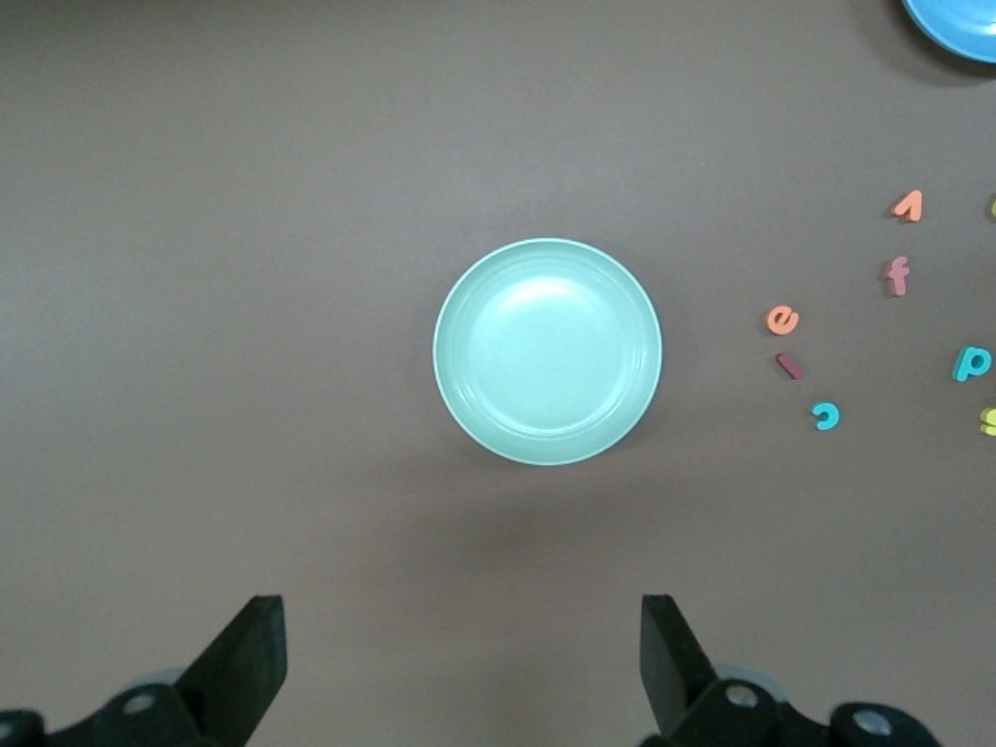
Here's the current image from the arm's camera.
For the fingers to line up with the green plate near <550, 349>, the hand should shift 52 millimeters right.
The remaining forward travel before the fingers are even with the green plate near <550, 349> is 381 millimeters.
